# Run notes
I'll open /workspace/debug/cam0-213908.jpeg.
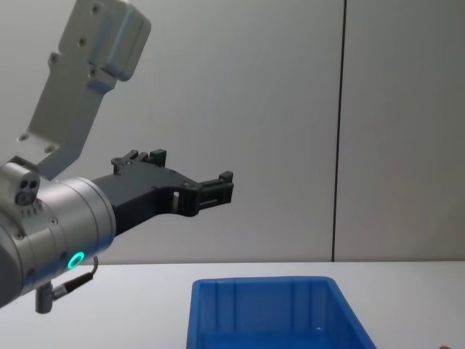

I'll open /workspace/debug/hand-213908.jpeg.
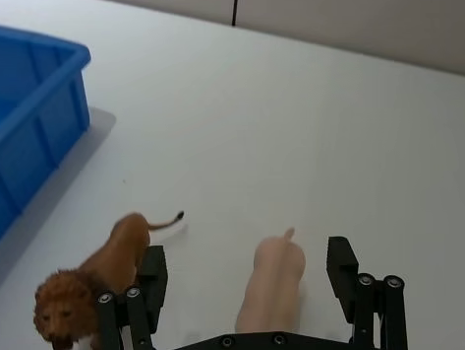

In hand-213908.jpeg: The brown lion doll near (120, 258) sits 8.0 inches from the camera.
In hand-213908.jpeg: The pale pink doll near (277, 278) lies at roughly 8.1 inches from the camera.
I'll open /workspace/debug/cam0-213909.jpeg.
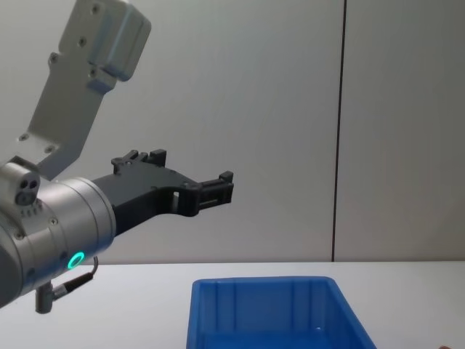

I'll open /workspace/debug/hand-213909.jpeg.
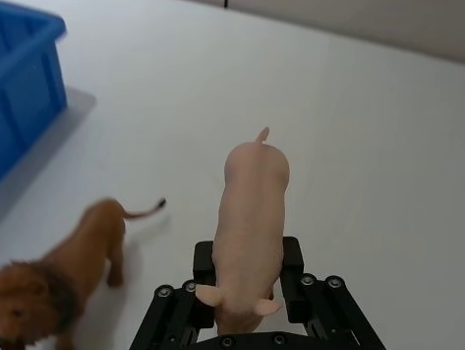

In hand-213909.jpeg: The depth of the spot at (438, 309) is 9.1 inches.
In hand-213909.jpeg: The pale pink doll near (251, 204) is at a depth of 6.4 inches.
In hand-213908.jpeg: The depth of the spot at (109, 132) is 13.3 inches.
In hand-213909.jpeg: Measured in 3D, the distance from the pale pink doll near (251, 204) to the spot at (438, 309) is 5.8 inches.
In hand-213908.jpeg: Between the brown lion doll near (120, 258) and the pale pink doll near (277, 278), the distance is 3.2 inches.
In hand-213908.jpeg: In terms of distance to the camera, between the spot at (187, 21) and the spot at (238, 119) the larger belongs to the spot at (187, 21).
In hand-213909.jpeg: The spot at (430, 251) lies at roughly 10.1 inches from the camera.
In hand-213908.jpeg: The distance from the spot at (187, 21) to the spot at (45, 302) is 16.2 inches.
